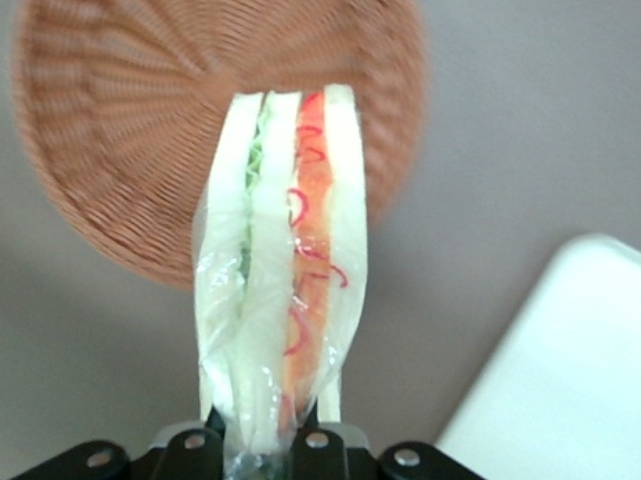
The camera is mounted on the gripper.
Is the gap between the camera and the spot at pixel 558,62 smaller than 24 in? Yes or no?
Yes.
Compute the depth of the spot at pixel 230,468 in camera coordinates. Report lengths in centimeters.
The spot at pixel 230,468 sits about 12.6 cm away.
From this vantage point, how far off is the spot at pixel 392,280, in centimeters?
Somewhere near 43.8 cm.
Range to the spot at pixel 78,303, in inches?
It's 18.4 in away.
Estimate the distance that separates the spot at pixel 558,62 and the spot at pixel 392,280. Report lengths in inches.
It comes to 8.1 in.
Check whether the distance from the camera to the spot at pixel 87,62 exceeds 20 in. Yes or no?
No.
